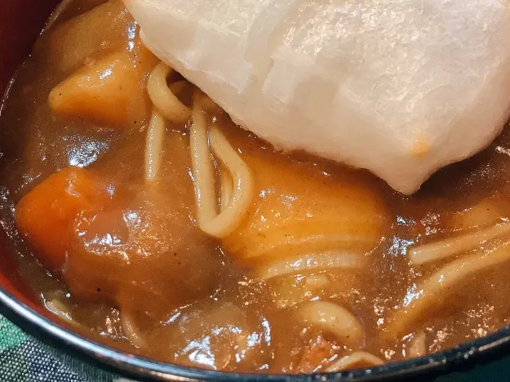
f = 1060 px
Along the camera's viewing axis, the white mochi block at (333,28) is 17.2cm out.
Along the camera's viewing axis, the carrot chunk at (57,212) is 17.9cm out.
